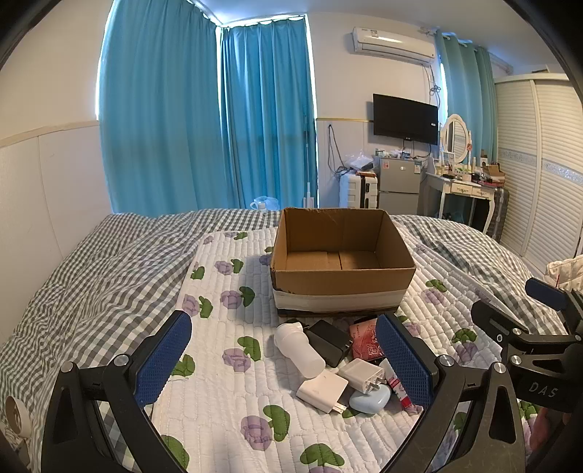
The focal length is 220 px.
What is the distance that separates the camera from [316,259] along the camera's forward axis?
47.6 cm

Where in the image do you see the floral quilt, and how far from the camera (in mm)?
[226, 291], 395 mm

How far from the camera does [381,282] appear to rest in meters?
0.297

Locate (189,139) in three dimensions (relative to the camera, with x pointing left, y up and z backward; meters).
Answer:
(0.695, 0.821, -1.428)

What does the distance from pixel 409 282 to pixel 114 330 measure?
40.8 cm

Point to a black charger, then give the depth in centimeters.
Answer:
(328, 342), 28.6 centimeters

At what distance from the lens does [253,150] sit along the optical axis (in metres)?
2.160

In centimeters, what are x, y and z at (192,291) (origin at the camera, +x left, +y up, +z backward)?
(15.2, -7.3, -35.5)

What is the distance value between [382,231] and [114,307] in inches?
19.73

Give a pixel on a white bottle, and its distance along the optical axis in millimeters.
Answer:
[299, 349], 277 millimeters

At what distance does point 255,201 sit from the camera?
2207mm

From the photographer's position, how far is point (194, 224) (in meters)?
0.631

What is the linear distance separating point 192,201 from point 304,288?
4.833 ft

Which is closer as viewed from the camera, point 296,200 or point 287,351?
point 287,351

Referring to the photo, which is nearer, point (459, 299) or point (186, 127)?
point (459, 299)

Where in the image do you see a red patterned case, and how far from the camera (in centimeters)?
(366, 344), 29.6 centimeters

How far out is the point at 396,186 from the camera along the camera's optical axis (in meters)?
1.693

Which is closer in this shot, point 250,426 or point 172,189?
point 250,426

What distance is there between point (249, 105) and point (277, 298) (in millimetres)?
2264

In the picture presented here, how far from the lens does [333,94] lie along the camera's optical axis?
1757 millimetres

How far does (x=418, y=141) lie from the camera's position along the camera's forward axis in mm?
1738

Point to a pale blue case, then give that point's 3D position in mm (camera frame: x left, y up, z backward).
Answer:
[370, 398], at (-106, -181, -212)
